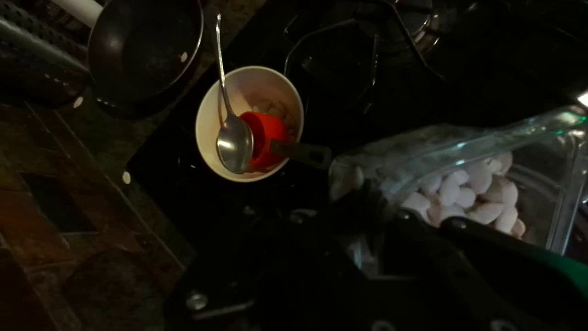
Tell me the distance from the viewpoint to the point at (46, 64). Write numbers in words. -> Fifty-two centimetres
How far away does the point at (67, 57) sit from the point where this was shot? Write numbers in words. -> Fifty-four centimetres
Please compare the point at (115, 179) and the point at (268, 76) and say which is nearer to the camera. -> The point at (268, 76)
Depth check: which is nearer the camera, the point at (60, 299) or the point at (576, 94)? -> The point at (60, 299)
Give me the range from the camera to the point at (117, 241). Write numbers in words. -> Forty centimetres
